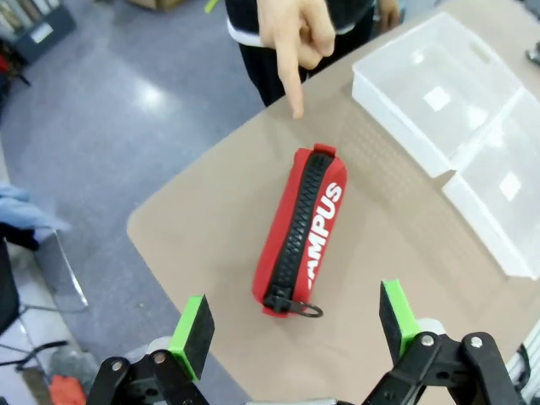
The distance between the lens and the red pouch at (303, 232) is 0.331 meters.
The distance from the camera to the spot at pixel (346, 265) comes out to 0.419 meters.
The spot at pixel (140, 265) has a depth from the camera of 1.337 meters.
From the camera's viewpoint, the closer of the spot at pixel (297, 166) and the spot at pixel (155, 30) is the spot at pixel (297, 166).
